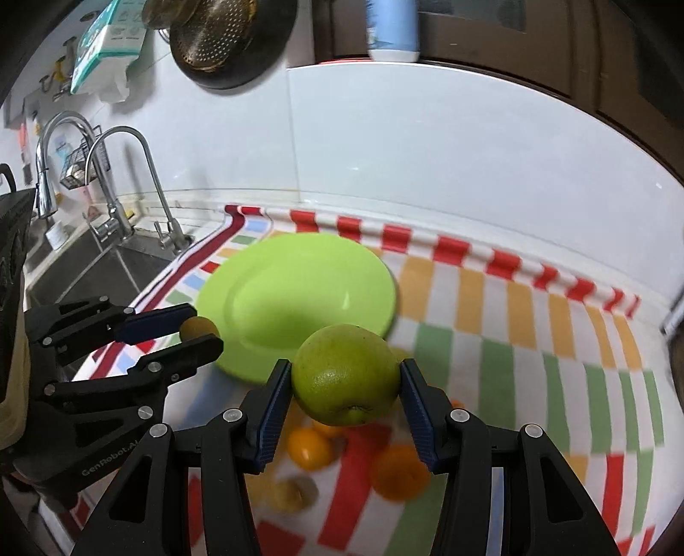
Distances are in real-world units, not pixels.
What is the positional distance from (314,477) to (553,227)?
1.246 feet

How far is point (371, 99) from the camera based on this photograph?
0.242m

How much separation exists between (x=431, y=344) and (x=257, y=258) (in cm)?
23.7

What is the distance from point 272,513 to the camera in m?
0.137

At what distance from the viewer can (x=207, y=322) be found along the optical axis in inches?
5.63

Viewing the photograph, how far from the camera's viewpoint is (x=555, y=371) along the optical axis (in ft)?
0.680

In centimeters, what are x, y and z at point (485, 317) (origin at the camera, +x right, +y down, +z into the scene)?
(15.6, 2.6, 26.5)

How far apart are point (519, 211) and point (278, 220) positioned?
34.5 centimetres

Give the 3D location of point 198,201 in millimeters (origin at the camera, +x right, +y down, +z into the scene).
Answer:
(-292, -181, 435)

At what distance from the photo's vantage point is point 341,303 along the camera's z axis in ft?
0.912

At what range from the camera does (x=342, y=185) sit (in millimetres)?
339

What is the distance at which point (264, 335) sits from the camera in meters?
0.253

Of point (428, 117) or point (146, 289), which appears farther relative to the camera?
point (146, 289)

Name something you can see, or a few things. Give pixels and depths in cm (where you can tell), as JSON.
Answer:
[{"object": "striped cloth", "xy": [535, 338], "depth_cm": 24.0}, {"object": "green plate", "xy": [265, 295], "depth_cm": 29.3}, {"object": "large green apple", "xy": [349, 379], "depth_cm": 9.8}, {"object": "sink", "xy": [107, 265]}]

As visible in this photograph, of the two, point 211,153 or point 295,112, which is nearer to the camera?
point 295,112

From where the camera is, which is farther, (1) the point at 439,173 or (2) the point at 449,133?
(1) the point at 439,173

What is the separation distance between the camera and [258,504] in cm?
14.1

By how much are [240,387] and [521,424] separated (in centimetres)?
25.7
